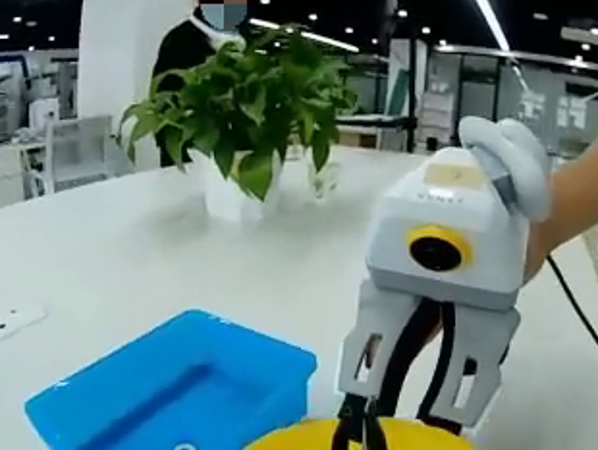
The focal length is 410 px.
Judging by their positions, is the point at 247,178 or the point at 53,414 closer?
the point at 53,414

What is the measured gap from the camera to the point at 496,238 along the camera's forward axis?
15.1 centimetres

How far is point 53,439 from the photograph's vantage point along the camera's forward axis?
18.0cm

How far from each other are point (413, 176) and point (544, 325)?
33.5 centimetres

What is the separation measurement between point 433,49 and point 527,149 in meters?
5.911

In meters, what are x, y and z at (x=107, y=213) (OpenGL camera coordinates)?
(-0.396, 0.025, -0.772)

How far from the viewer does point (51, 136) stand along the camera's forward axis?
218.4 cm

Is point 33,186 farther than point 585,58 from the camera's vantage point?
No

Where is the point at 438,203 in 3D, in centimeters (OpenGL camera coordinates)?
(5.5, 0.9, -15.3)

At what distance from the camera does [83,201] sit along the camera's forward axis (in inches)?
33.76

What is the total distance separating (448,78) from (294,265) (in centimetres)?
562.5

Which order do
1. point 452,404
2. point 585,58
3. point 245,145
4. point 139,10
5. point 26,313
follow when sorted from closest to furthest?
point 452,404
point 26,313
point 245,145
point 139,10
point 585,58

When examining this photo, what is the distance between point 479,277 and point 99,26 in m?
3.900

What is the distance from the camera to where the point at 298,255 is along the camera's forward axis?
0.577 metres

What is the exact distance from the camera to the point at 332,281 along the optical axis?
502mm

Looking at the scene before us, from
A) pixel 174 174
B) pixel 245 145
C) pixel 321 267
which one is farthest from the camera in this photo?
pixel 174 174

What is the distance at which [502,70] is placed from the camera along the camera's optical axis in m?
4.993

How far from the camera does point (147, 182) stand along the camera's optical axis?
1.060m

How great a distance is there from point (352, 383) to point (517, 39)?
6.104m

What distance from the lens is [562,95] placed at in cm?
467.3

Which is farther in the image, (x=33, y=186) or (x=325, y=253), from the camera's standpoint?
(x=33, y=186)

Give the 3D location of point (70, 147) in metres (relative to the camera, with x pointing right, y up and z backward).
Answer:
(-1.540, 0.511, -2.383)

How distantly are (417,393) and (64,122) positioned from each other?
2.672 meters
